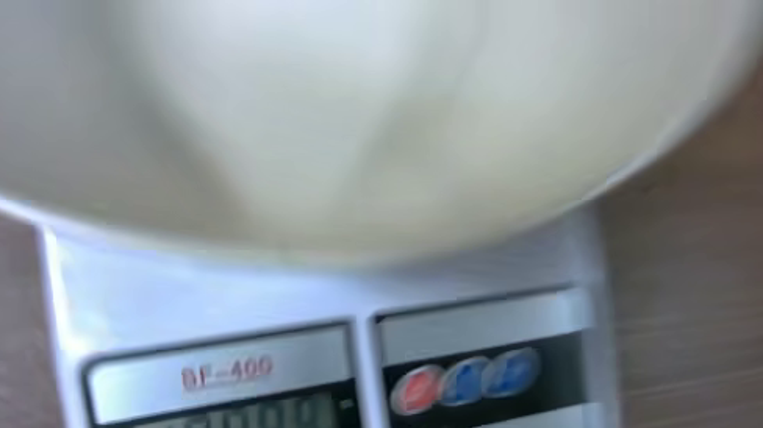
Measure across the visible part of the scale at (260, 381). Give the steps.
Actual size ≈ 16.8 cm
Edges: (61, 398), (617, 377)
Size in the image = √((617 - 61)² + (398 - 377)²) = 556 px
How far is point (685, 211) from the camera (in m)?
0.198
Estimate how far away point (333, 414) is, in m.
0.142
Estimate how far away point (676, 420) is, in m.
0.188
